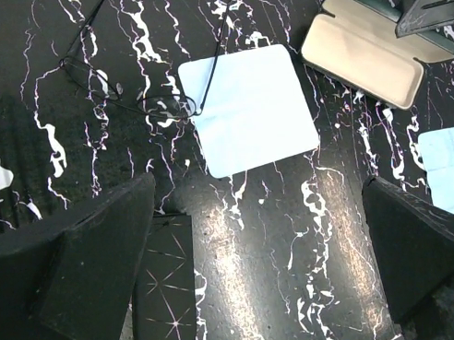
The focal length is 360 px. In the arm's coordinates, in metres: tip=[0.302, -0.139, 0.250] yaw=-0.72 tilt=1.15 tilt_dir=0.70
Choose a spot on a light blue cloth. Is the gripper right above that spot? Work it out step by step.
Light blue cloth: at (253, 109)
Where the gripper would land: (186, 211)
Error right in the picture ≈ 0.069 m
Error up in the picture ≈ 0.117 m
Picture right, in the arm's axes = (cos(yaw), sin(yaw)) = (cos(-0.72), sin(-0.72)) = (0.752, -0.659)
Picture up, in the arm's axes = (-sin(yaw), cos(yaw)) = (0.659, 0.752)
Move = error right × picture right + error up × picture up = 0.069 × (0.752, -0.659) + 0.117 × (0.659, 0.752) = (0.129, 0.043) m
Target = tip + move = (0.302, -0.139) + (0.129, 0.043) = (0.431, -0.096) m
Length of the move = √(0.129² + 0.043²) = 0.136 m
Lined up (within 0.02 m)? 0.136 ≥ 0.02, so no
